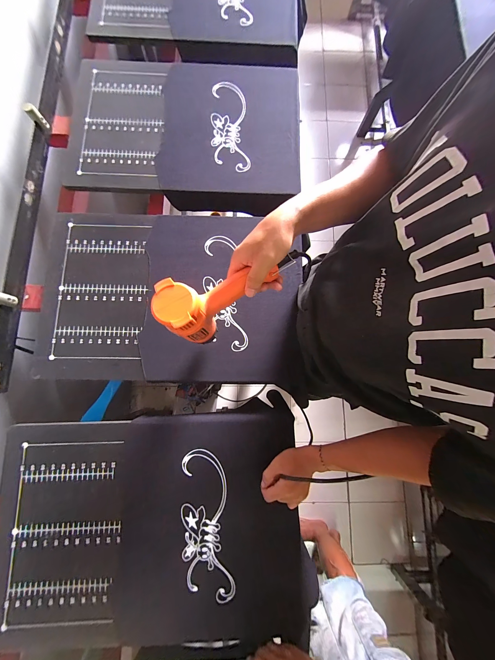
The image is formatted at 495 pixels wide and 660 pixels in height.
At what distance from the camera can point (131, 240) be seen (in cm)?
58.0

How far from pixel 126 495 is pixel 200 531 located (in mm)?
170

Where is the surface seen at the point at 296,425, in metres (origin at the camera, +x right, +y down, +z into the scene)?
(0.286, 0.561, 1.404)

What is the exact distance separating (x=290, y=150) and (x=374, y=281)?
54.2cm

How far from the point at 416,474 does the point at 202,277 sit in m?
0.546

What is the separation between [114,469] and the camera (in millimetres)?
492

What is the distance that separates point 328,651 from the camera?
0.650 metres

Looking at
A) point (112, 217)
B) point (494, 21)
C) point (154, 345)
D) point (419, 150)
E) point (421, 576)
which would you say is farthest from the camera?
point (421, 576)

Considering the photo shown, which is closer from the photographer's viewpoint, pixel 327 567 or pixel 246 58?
pixel 246 58

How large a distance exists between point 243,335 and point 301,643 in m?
0.625

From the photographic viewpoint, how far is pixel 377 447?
0.425m

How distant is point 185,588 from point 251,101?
1.176 m

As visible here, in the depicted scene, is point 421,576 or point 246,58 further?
point 421,576

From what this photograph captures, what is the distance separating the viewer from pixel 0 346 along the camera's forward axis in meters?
0.522

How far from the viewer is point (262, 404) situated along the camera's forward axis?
1.897 ft

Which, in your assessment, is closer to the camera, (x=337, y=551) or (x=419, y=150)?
(x=419, y=150)

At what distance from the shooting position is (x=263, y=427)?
52.2 cm

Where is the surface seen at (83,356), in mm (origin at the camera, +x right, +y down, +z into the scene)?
(-365, 58, 533)

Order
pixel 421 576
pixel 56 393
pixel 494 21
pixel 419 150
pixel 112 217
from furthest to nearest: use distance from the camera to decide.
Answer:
pixel 421 576 → pixel 494 21 → pixel 56 393 → pixel 112 217 → pixel 419 150

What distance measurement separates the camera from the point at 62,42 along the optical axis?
0.704m

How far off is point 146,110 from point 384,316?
2.758 feet

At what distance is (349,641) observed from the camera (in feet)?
2.093

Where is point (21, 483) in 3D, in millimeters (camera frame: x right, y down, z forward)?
(-457, 310, 483)
